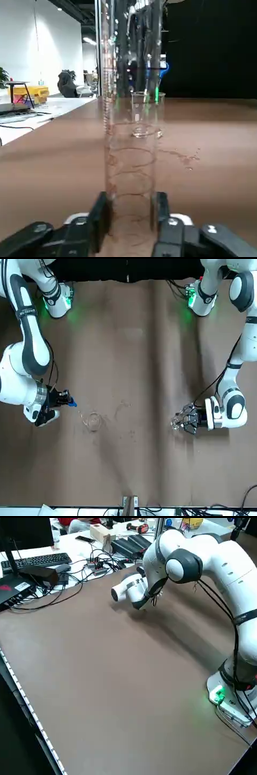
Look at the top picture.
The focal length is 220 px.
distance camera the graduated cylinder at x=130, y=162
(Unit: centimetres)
12.8 cm

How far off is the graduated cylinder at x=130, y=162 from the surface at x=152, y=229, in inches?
1.8 in

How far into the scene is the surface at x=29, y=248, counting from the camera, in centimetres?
9.6 cm

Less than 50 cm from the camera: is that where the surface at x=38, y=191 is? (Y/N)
Y

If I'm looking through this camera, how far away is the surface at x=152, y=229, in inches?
5.4 in

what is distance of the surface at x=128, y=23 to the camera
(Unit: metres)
0.112 m

